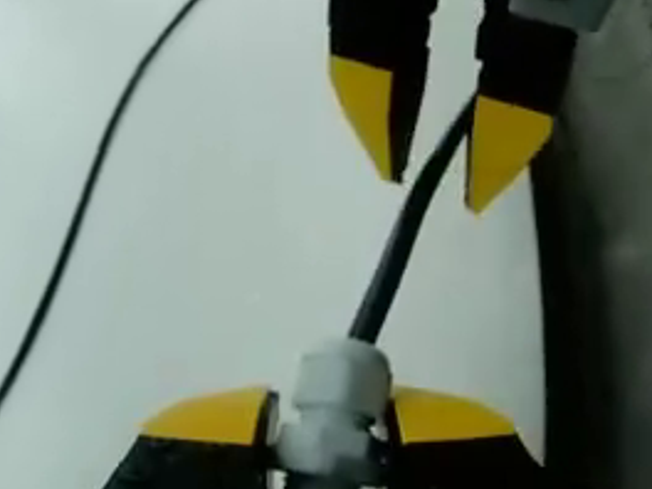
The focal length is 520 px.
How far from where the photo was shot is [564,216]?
0.223 m

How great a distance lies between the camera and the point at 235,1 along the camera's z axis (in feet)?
1.240

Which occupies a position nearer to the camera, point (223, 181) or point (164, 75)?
point (223, 181)

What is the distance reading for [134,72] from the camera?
38.7cm

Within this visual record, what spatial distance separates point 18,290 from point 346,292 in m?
0.247

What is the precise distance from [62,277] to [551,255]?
292 millimetres

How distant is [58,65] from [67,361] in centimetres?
32.3

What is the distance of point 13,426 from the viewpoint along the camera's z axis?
0.919ft

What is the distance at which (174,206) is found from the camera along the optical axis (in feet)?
0.998

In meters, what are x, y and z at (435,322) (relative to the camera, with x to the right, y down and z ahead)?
(0.046, 0.034, 0.218)

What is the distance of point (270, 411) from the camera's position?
102 millimetres

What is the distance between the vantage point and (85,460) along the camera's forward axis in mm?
252

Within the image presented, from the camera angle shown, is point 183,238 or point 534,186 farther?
point 183,238

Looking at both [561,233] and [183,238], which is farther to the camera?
[183,238]

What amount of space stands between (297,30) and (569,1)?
0.891ft

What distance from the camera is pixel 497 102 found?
0.117 metres

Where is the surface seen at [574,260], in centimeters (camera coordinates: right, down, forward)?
(10.8, 1.0, 21.2)
